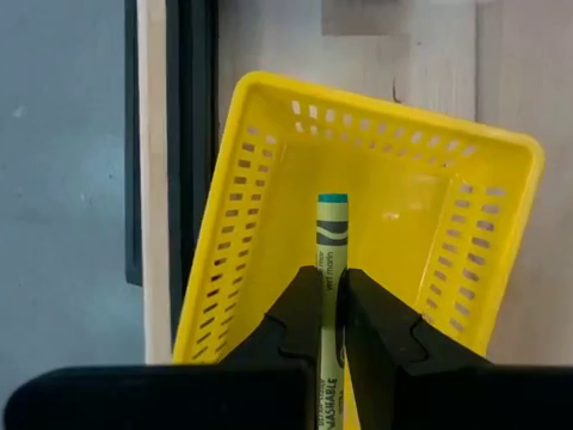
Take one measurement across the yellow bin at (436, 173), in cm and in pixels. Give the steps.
Physical size ≈ 11.3 cm
Edge pixels: (204, 213), (505, 285)
Size in pixels = √((505 − 204)² + (285 − 213)²) = 309 px
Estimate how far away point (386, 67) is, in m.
0.190
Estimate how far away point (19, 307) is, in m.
1.114
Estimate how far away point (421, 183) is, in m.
0.189
